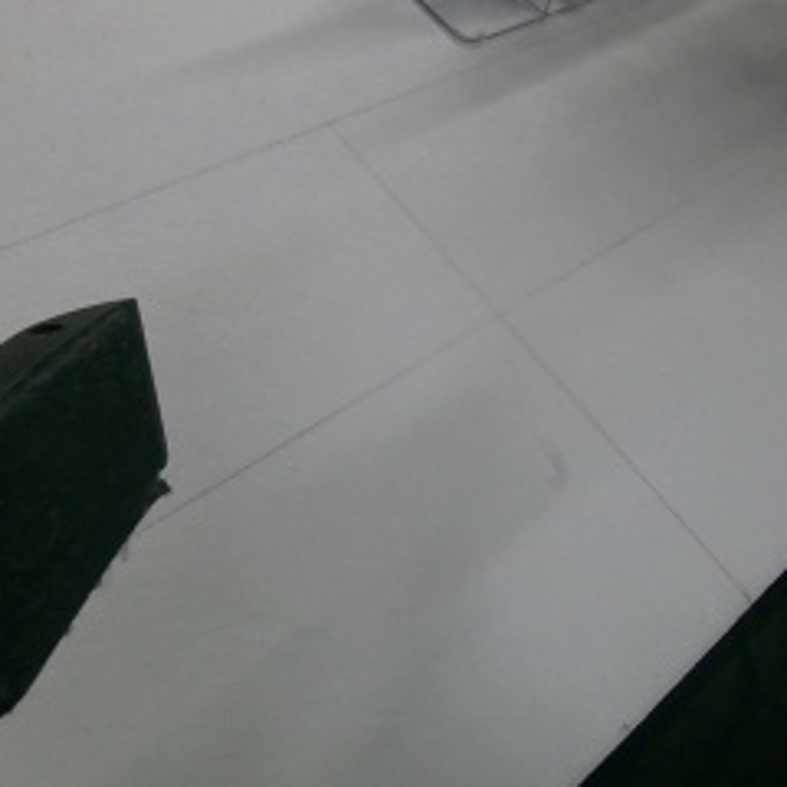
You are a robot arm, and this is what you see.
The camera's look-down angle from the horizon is 62°.
